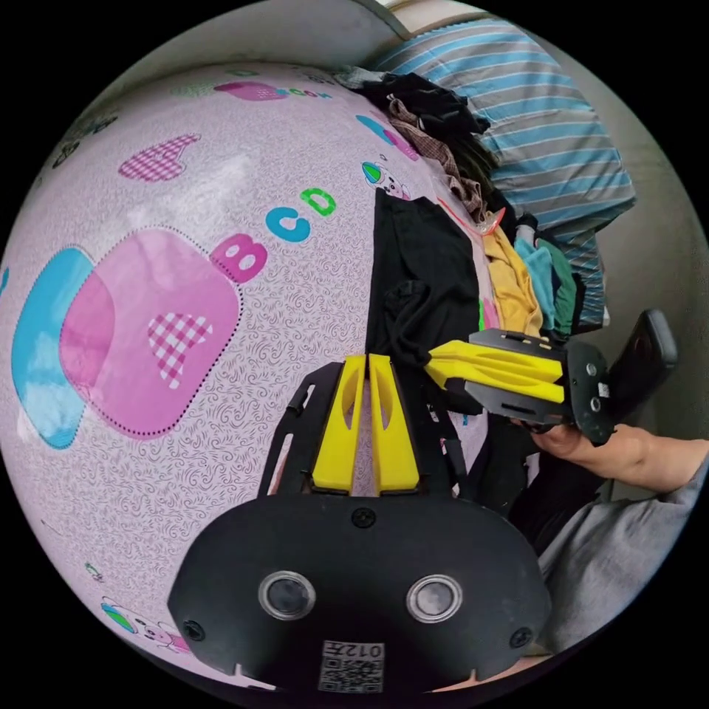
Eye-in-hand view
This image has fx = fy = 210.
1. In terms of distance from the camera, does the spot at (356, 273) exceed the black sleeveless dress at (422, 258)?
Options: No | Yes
No
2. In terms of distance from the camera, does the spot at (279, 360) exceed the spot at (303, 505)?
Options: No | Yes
Yes
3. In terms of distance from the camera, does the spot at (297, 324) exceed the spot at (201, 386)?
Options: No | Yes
Yes
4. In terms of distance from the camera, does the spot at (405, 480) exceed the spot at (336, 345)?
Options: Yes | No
No
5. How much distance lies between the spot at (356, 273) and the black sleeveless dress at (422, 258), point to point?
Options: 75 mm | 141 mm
141 mm
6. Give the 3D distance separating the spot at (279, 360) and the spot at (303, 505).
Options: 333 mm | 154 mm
154 mm
